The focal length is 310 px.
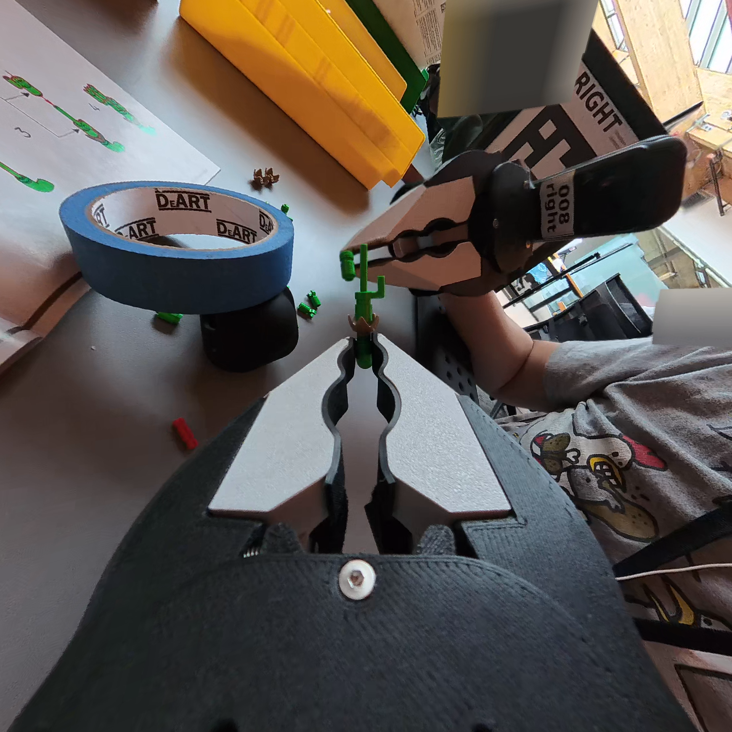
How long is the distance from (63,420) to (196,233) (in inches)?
4.90

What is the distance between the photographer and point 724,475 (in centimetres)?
22.9

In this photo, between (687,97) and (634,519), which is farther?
(687,97)

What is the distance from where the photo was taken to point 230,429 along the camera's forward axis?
0.277 ft

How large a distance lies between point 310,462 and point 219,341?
0.104 meters

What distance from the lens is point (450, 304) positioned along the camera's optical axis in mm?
384

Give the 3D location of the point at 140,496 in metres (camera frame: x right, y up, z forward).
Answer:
(-0.091, -0.053, 0.125)

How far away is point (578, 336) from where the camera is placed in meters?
1.631

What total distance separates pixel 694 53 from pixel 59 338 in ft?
26.150

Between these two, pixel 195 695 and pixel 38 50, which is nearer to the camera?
pixel 195 695

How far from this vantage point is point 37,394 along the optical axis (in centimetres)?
11.7

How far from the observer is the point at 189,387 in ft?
0.516

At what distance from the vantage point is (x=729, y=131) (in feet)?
13.884

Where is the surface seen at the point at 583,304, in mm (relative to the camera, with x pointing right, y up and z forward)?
(1195, 340, 1687)

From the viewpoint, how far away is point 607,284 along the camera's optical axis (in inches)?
62.41

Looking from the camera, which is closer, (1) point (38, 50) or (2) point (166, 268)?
(2) point (166, 268)

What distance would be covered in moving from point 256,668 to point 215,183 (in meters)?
0.288

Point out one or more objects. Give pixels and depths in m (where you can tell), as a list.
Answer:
- red pin (184, 434): 0.142 m
- grey table (79, 455): 0.117 m
- blue tape roll (174, 245)
